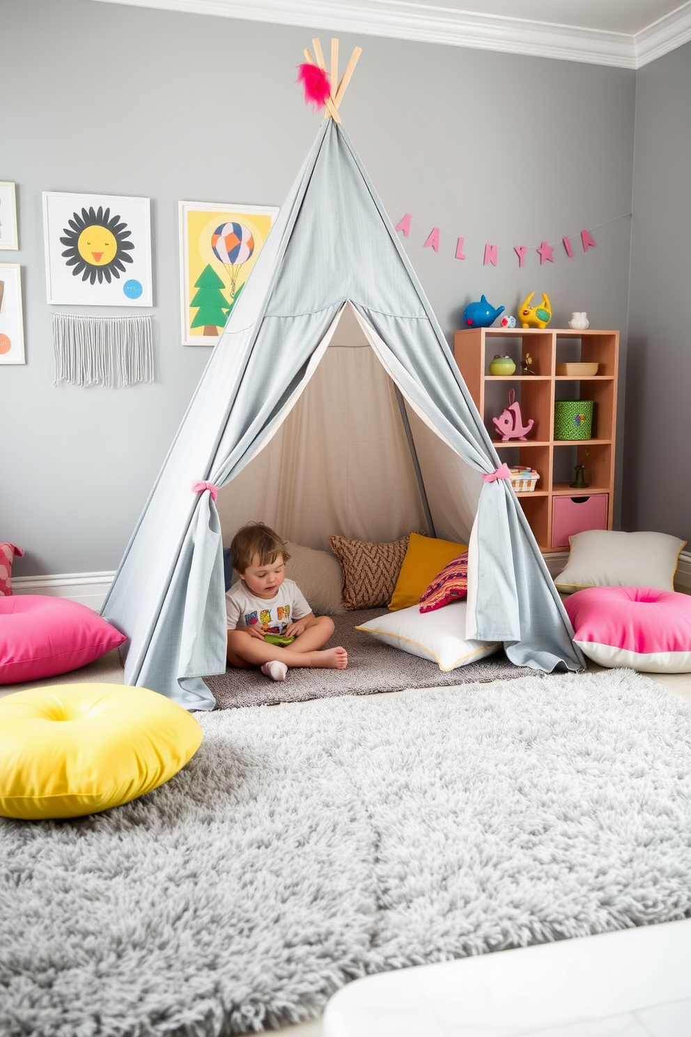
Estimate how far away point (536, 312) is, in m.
4.129
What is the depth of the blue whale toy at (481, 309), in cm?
403.5
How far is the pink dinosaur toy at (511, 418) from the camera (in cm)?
412.5
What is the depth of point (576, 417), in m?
4.215
